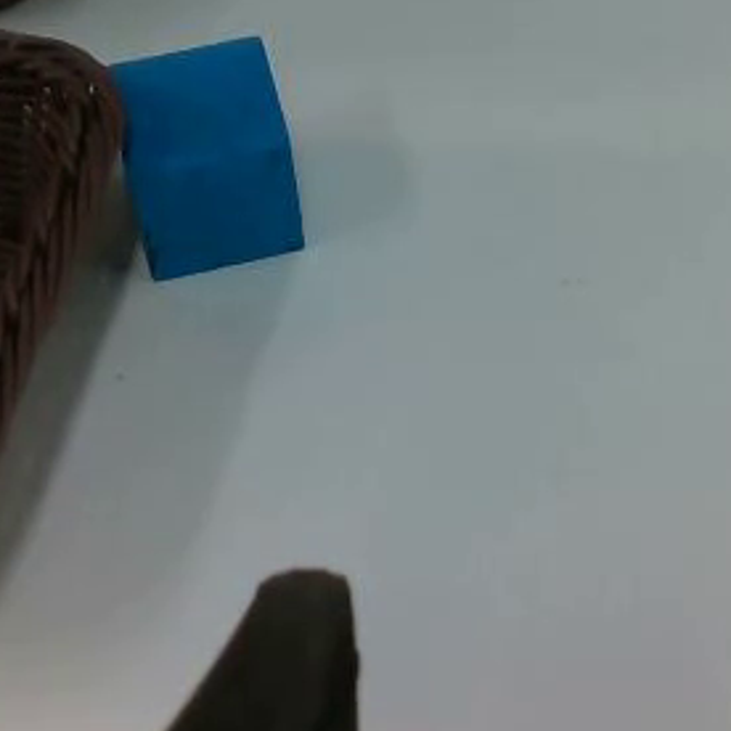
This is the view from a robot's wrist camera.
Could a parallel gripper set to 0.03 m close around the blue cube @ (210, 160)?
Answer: no
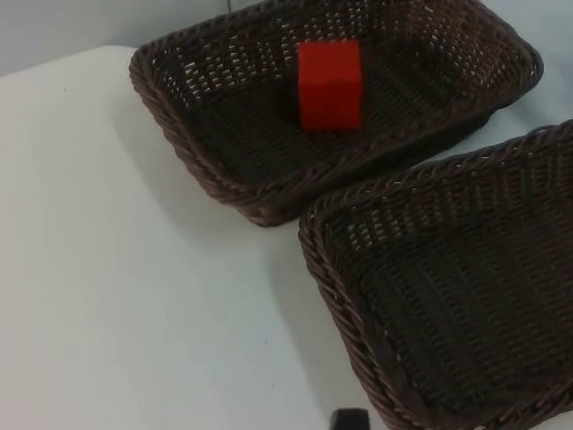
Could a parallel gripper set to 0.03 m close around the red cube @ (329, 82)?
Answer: no
